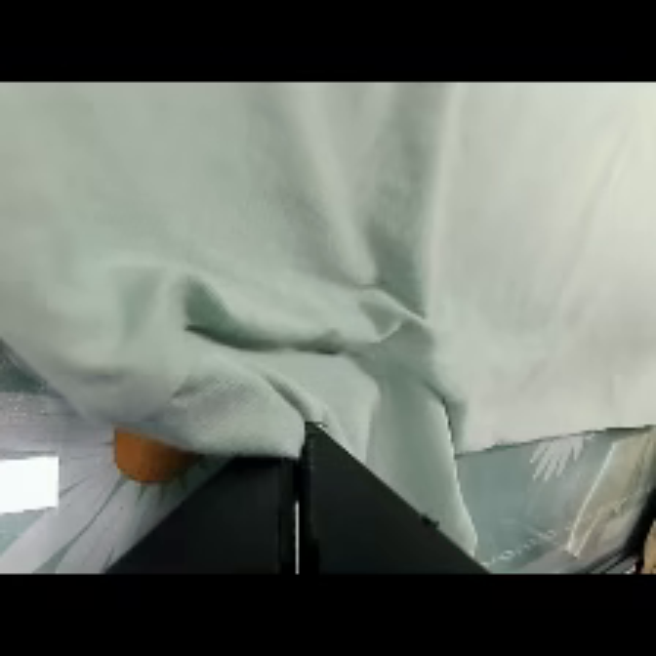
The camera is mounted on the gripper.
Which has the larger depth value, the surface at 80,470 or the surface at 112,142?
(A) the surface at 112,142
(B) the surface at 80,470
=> (B) the surface at 80,470
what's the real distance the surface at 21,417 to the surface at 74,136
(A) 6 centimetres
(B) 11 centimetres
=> (A) 6 centimetres
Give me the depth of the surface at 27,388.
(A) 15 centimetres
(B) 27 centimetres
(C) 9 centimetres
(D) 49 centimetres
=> (A) 15 centimetres
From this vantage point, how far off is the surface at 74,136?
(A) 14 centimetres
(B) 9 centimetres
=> (A) 14 centimetres
